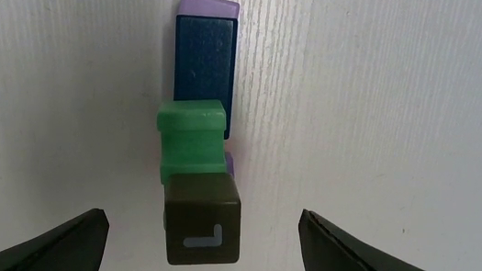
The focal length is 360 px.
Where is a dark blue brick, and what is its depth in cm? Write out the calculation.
Location: (206, 39)
Endpoints: (175, 74), (233, 78)
Span in the image = √((233 - 175)² + (78 - 74)²) = 58 px
True span ≈ 2.9 cm
Depth = focal length × true span / span in the image = 360 × 2.9 / 58 = 18.0 cm
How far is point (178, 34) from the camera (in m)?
0.171
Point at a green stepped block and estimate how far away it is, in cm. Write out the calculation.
Location: (192, 126)
Endpoints: (190, 101), (194, 173)
Span in the image = √((194 - 190)² + (173 - 101)²) = 72 px
True span ≈ 3.3 cm
Depth = focal length × true span / span in the image = 360 × 3.3 / 72 = 16.5 cm
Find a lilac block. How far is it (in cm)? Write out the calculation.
Location: (194, 4)
Endpoints: (180, 2), (239, 10)
Span in the image = √((239 - 180)² + (10 - 2)²) = 60 px
True span ≈ 3.0 cm
Depth = focal length × true span / span in the image = 360 × 3.0 / 60 = 18.0 cm
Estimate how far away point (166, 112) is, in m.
0.156
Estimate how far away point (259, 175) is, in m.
0.247
